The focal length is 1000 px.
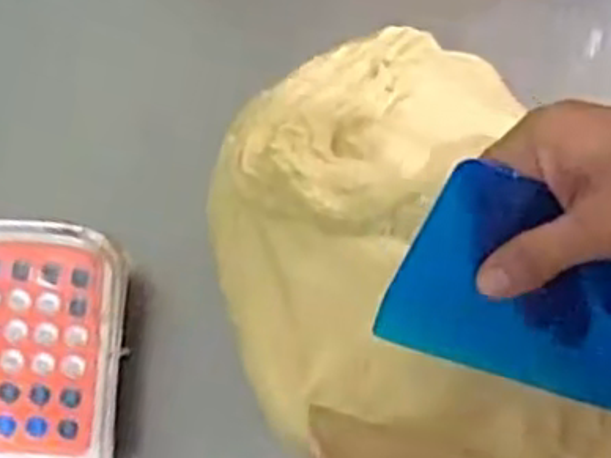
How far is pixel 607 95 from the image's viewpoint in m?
0.699

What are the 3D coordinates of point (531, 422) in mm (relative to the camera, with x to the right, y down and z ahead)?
(126, 108, 551)

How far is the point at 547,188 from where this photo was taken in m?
0.455

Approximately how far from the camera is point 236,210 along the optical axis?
0.588 metres

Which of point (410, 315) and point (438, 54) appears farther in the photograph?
point (438, 54)

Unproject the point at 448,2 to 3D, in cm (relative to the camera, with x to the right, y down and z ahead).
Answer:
(10.4, -16.5, 72.2)

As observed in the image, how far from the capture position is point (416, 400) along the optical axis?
1.790ft

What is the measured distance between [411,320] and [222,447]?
22.1 cm

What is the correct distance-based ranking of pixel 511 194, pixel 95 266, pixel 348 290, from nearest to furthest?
pixel 511 194 < pixel 348 290 < pixel 95 266

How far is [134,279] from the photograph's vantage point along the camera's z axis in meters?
0.650

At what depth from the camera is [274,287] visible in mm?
574

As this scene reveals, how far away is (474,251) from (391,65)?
17.1 centimetres

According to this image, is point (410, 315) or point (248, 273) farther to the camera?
point (248, 273)

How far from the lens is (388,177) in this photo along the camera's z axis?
0.553 metres

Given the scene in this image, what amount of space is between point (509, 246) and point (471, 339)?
5.5cm

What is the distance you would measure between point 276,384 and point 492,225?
173mm

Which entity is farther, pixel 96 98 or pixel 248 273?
pixel 96 98

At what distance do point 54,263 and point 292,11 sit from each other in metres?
0.268

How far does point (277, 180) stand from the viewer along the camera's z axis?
0.569m

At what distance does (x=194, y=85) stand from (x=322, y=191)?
25.0 centimetres

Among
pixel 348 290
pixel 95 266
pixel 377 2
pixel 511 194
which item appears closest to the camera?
pixel 511 194

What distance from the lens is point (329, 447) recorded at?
55.2 centimetres

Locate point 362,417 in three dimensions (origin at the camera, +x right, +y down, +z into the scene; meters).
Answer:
(0.032, 0.104, 0.548)
